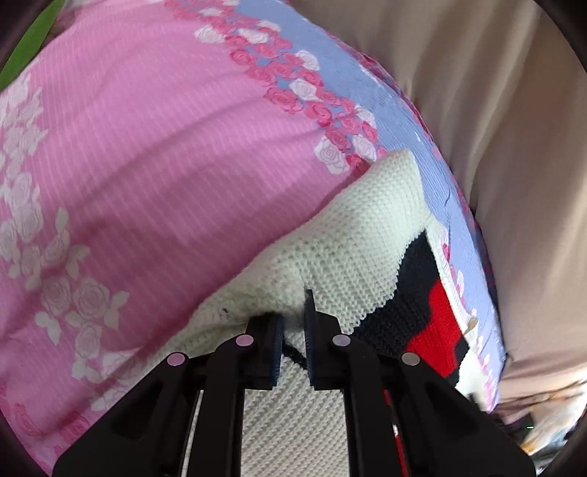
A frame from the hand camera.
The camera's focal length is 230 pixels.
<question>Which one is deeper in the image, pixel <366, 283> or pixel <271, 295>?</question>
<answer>pixel <366, 283></answer>
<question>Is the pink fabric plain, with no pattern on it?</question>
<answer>No, it has a floral pattern.</answer>
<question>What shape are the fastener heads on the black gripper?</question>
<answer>Small and round</answer>
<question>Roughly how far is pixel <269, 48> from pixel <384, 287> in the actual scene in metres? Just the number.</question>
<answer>0.298</answer>
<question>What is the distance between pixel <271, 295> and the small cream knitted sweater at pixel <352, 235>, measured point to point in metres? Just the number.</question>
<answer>0.063</answer>
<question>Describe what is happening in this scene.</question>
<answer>A black gripper is holding or pressing on a cream knitted garment with black and red bands. The garment lies on a pink and blue floral fabric. A beige piece of fabric is bunched up along the right side.</answer>
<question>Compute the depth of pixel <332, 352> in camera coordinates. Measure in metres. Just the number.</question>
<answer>0.072</answer>
